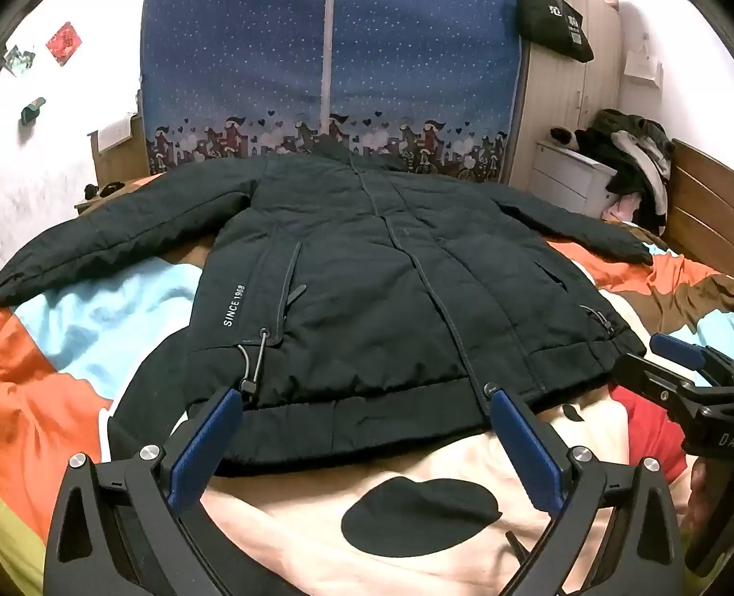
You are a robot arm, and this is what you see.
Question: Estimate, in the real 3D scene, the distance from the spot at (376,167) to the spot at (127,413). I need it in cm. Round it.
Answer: 62 centimeters

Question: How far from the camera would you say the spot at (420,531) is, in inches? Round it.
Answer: 5 inches

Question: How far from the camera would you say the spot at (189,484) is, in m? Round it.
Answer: 0.06 meters

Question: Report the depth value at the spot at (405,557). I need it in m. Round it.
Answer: 0.12 meters

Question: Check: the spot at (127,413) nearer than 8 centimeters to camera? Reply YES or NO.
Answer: NO

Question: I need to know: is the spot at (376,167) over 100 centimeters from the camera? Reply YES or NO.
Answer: NO

